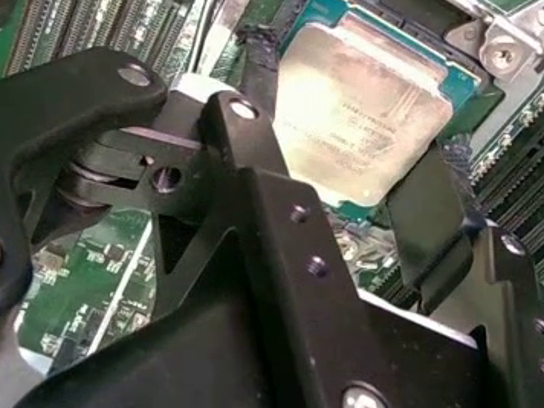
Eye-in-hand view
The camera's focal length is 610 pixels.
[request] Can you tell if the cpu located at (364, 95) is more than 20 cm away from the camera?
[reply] no
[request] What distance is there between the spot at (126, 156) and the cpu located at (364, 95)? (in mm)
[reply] Looks like 60 mm.
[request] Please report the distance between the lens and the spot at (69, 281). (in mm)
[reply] Roughly 203 mm from the viewpoint.
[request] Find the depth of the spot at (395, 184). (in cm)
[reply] The camera is 15.2 cm from the spot at (395, 184).
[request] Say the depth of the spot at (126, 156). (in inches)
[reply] I'd estimate 4.0 in.
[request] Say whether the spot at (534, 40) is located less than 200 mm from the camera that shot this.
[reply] yes
